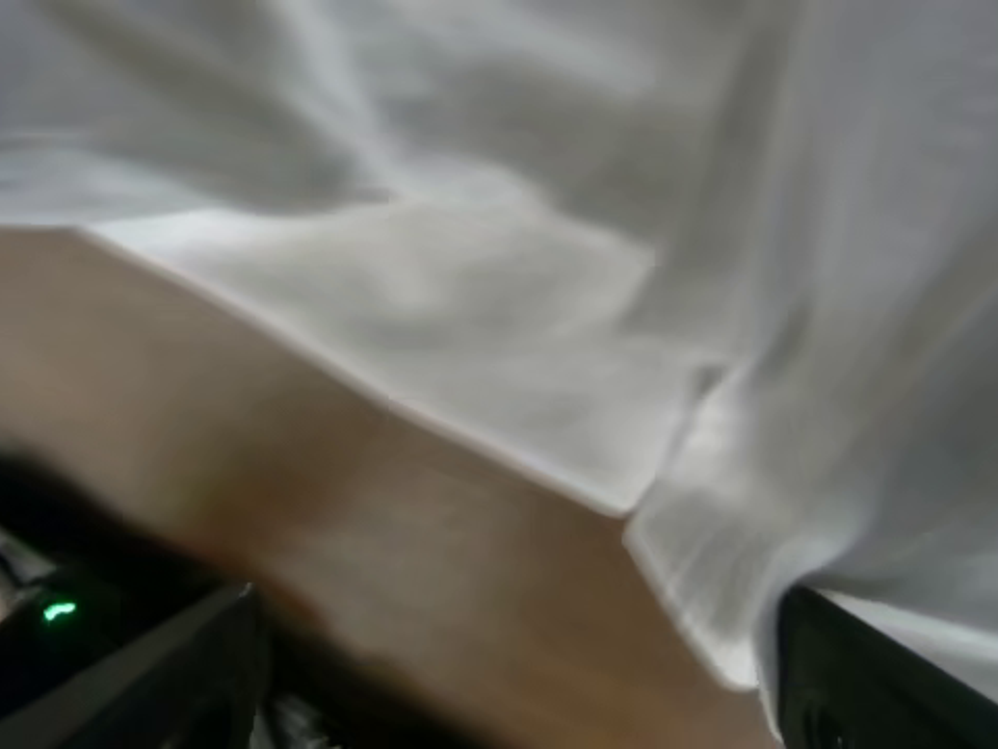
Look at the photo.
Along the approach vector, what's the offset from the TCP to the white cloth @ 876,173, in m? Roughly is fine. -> 0.02 m ahead.
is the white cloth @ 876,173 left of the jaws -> No
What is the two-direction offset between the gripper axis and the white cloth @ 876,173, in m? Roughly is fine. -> Move 0.05 m right and 0.06 m up.
